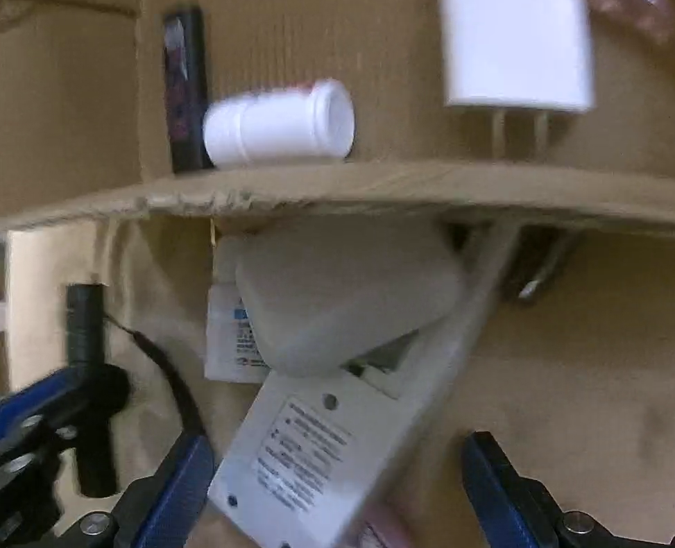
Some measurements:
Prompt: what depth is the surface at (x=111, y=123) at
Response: approx. 0.174m

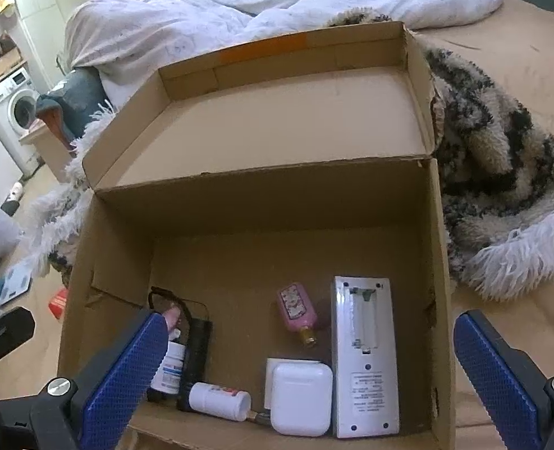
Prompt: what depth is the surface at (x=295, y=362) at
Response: approx. 0.241m

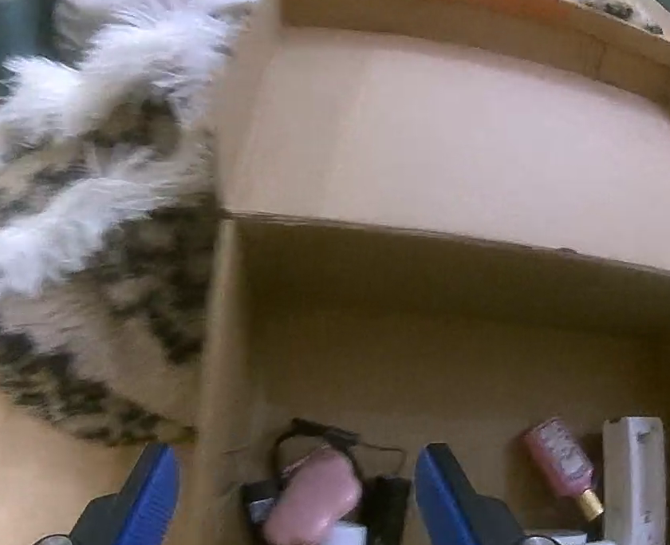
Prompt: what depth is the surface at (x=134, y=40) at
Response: approx. 0.207m

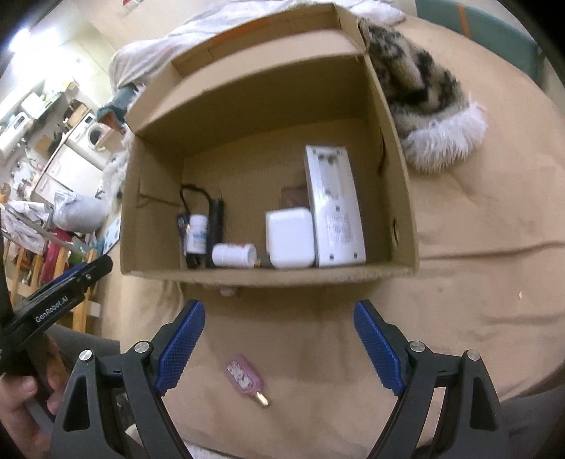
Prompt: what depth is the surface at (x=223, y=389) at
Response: approx. 0.198m

